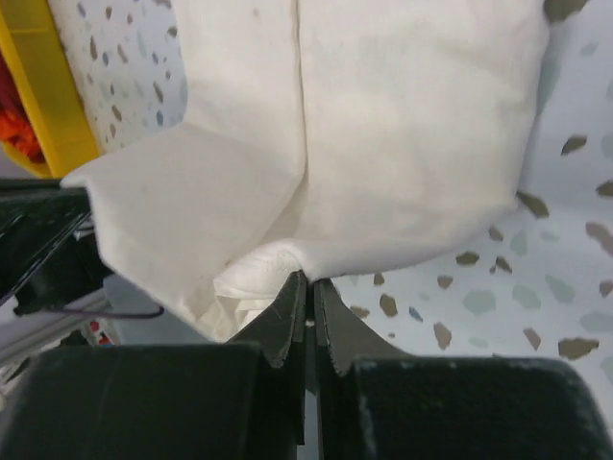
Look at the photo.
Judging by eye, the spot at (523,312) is 0.198 meters from the camera.
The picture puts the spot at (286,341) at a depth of 0.080 meters.
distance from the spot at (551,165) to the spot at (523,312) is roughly 0.081 meters
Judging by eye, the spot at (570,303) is 0.180 meters from the camera.
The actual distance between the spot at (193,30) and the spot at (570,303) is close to 0.294 meters.
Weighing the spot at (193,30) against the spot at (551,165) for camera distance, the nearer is the spot at (551,165).
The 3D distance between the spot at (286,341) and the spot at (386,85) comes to 0.159 meters.
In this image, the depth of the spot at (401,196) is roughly 0.212 meters.
